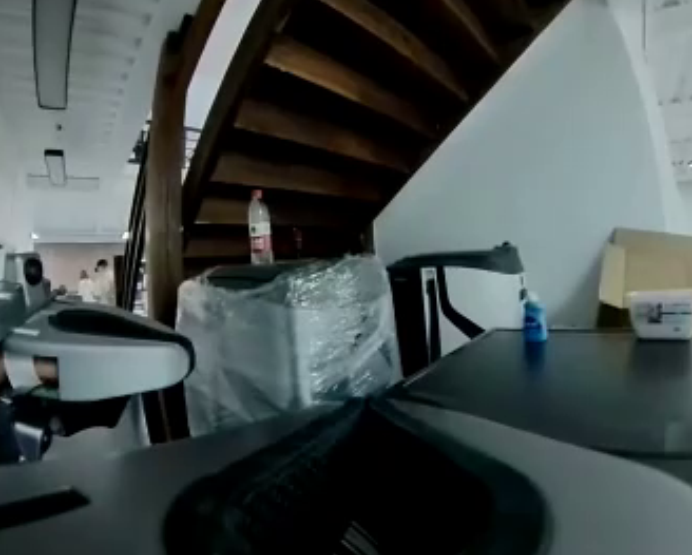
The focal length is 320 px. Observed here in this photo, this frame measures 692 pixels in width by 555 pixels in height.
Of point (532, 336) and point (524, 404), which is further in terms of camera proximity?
point (532, 336)

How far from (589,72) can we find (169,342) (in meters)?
2.01

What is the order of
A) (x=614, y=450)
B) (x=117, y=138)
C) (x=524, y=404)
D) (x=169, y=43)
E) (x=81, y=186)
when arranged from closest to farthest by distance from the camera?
1. (x=614, y=450)
2. (x=524, y=404)
3. (x=169, y=43)
4. (x=117, y=138)
5. (x=81, y=186)

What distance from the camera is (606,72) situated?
3.708 ft

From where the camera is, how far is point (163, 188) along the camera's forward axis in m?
1.38

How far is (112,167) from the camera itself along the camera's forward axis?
3.51m

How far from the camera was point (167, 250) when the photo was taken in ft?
4.56

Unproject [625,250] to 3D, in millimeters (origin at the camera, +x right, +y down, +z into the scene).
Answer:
(981, -74, 891)

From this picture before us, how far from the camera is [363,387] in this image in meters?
0.87

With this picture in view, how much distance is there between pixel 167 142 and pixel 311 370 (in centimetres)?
132.6

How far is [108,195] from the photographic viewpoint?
4.21m

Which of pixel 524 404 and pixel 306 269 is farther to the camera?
pixel 306 269

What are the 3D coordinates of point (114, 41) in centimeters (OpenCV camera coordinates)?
(-157.2, -151.2, 153.0)

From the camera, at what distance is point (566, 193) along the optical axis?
4.553 ft

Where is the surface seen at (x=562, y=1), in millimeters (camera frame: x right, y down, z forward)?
(1141, -1446, 1104)

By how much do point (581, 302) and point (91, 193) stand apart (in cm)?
585.1

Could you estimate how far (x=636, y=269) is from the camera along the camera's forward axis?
2.716 feet

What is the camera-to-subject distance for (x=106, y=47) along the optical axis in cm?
156.8

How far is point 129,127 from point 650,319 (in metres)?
3.63

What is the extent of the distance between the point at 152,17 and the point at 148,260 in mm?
1448

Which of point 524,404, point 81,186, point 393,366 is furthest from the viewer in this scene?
point 81,186

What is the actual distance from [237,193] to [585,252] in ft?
5.93

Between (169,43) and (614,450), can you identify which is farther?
(169,43)
